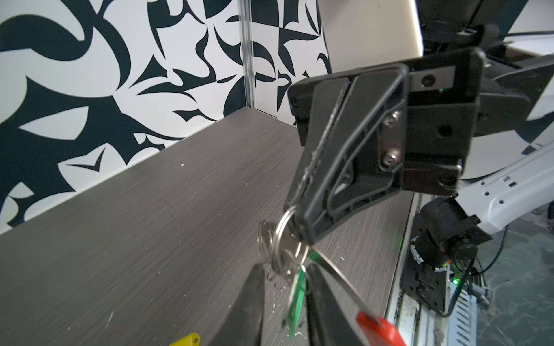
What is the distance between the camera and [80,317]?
0.318 m

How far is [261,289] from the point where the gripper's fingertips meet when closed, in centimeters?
1.5

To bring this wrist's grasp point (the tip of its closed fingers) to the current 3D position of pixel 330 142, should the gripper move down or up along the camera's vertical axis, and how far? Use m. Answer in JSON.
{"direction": "up", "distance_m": 0.060}

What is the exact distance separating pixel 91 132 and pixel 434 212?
31.40 inches

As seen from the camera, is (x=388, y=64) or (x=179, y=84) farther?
(x=179, y=84)

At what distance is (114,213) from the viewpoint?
460 mm

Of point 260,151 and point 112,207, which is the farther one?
point 260,151

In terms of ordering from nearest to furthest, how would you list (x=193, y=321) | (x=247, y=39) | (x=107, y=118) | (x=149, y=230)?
(x=193, y=321) → (x=149, y=230) → (x=107, y=118) → (x=247, y=39)

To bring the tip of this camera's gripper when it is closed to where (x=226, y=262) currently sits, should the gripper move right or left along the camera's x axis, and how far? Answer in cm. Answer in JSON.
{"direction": "left", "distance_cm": 11.6}

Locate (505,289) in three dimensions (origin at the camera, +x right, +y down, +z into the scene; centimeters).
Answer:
(42.3, 22.3, 37.0)

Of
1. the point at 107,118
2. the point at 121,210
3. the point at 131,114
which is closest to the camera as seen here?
the point at 121,210

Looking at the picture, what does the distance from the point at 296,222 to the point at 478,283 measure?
0.518 metres

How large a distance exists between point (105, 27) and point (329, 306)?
675 mm

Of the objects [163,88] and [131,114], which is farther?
[163,88]

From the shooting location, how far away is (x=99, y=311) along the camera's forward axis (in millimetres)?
324

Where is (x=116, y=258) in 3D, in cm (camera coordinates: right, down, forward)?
(-33.5, 17.4, 38.6)

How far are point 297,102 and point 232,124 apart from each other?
0.679m

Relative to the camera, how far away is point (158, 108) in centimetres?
61.2

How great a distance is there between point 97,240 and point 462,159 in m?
0.601

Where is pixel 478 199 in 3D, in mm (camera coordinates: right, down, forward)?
(304, 50, 302)

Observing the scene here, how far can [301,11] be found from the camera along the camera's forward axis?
2.012 feet

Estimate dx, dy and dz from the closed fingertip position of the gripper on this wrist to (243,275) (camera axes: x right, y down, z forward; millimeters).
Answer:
(-77, 148, 280)

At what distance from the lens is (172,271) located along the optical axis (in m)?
0.373

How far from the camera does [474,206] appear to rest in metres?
0.303

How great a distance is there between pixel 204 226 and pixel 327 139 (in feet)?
1.434

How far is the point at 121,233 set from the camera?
42.4 centimetres

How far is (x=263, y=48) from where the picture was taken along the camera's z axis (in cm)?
75.8
